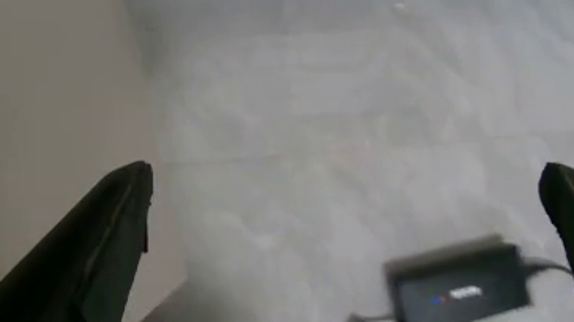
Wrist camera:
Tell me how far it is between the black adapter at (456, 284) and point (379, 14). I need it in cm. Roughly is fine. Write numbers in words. Forty-four centimetres
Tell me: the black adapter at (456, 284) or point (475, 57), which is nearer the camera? The black adapter at (456, 284)
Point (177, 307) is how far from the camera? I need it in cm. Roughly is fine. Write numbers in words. Seventy-six centimetres
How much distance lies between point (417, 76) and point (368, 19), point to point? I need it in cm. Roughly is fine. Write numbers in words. Twelve centimetres
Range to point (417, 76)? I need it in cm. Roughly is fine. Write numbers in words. Eighty-three centimetres
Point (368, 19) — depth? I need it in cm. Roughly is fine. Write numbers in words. Eighty-four centimetres
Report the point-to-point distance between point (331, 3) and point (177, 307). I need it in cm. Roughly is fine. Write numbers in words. Fifty-three centimetres
